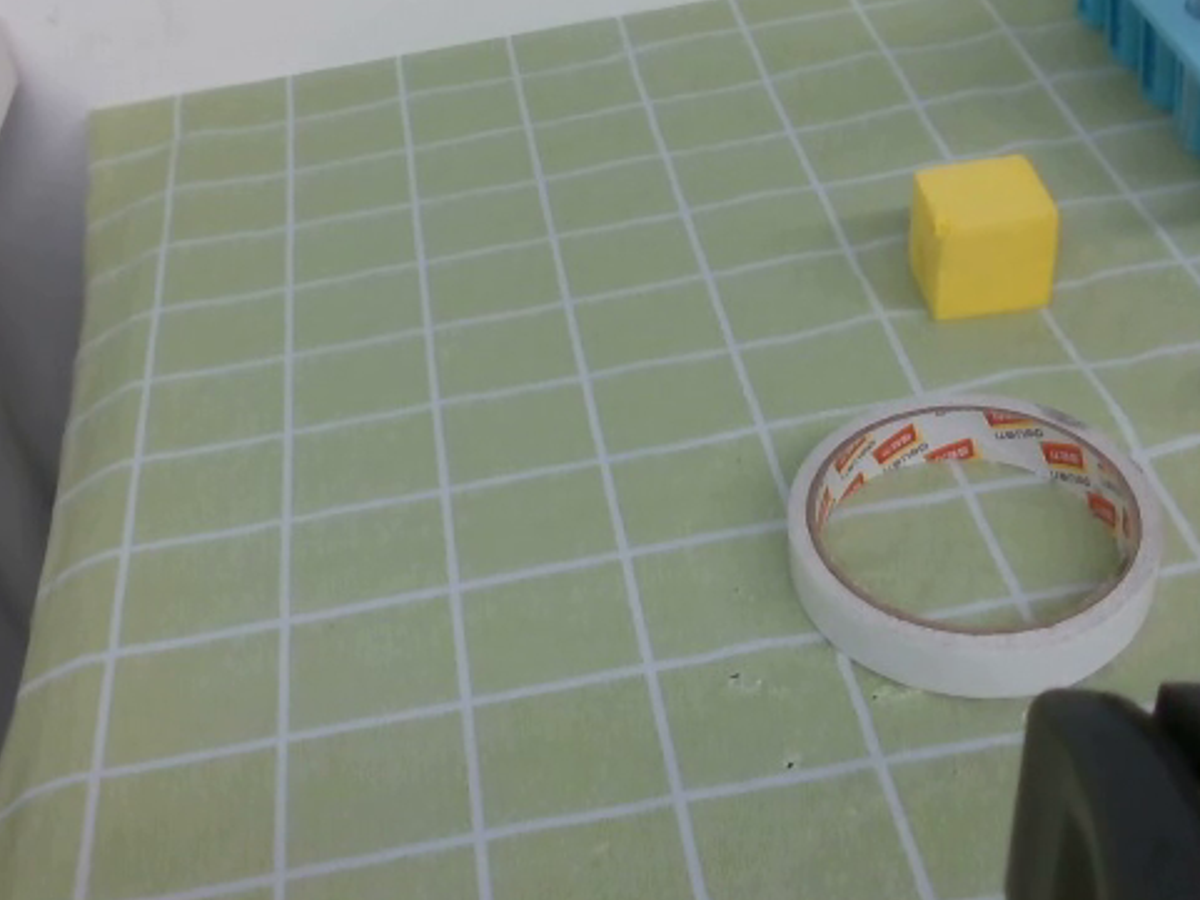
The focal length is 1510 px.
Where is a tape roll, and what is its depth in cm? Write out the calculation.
Location: (929, 654)
Edge pixels: (789, 547), (1161, 547)
Size in pixels = 1161 - 789 = 372 px
Actual size ≈ 9.3 cm
Distance = focal length * actual size / size in pixels = 1510 * 9.3 / 372 = 37.8 cm
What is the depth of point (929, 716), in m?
0.378
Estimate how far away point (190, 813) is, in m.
0.386
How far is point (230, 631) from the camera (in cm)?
43.3
